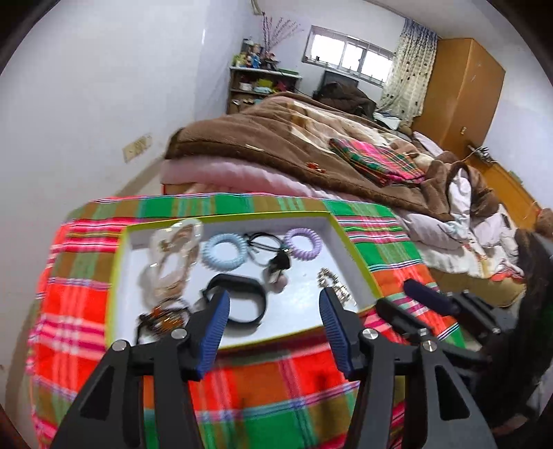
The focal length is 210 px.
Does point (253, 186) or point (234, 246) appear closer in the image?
point (234, 246)

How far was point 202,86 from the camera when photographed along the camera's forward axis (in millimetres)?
1330

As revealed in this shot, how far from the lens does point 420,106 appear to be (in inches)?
66.10

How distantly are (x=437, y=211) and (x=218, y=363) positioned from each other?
0.763m

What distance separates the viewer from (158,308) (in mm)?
169

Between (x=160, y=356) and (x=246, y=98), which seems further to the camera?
(x=246, y=98)

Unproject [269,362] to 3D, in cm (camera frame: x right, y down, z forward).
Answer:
(-0.3, 11.6, 17.3)

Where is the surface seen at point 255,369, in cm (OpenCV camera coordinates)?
(-1.6, 12.0, 16.6)

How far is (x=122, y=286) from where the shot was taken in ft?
0.597

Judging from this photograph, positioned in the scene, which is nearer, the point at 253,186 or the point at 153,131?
the point at 253,186

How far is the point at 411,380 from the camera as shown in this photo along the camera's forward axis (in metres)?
0.056

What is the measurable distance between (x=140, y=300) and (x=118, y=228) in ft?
0.401

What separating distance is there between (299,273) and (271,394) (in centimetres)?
14.3

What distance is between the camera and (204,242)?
0.844 ft

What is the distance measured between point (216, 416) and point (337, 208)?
0.350 m

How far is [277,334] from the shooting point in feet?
0.633

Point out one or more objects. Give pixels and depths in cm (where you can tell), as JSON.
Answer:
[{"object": "wooden wardrobe", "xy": [459, 93]}, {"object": "brown blanket", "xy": [277, 138], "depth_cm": 52.8}, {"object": "folded plaid cloth", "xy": [376, 161]}, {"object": "black band", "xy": [235, 280]}, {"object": "shallow yellow-rimmed tray", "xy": [225, 218], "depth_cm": 25.4}, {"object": "gold rhinestone clip", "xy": [328, 278], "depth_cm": 25.2}]

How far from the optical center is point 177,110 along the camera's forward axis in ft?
3.858
